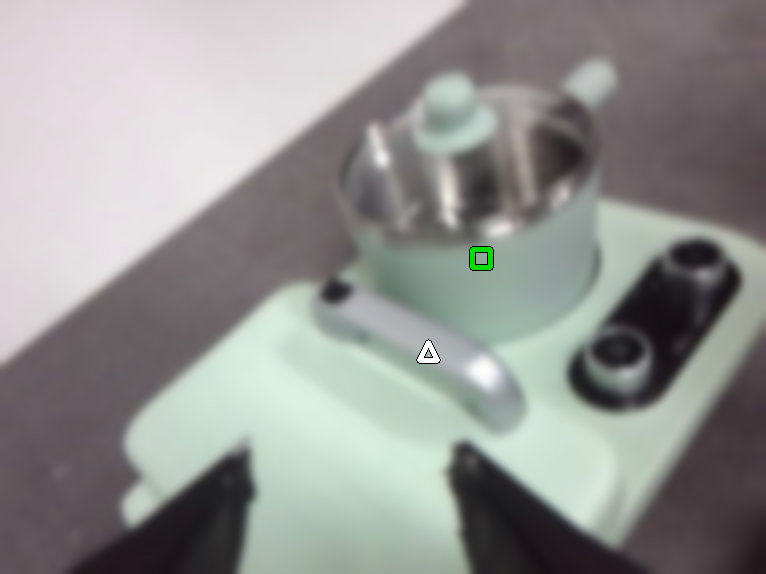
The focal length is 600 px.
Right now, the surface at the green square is 223 mm from the gripper tips.
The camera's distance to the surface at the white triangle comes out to 293 mm.
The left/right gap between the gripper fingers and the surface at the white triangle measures 36 mm right.
